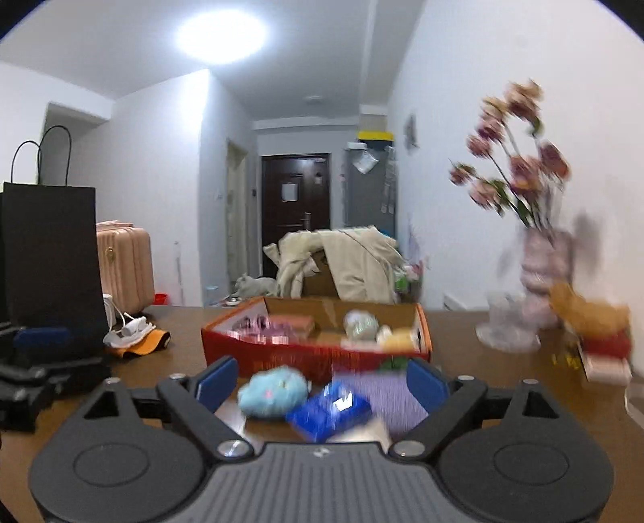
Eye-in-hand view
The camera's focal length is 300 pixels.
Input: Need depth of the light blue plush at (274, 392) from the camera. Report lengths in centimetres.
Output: 33.0
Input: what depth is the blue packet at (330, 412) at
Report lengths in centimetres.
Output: 29.3
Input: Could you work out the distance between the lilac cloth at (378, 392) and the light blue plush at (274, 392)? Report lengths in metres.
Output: 0.120
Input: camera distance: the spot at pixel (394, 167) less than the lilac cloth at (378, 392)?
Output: No
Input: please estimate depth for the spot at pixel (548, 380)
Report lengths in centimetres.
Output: 36.5
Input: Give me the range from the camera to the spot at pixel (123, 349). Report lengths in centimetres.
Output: 45.8
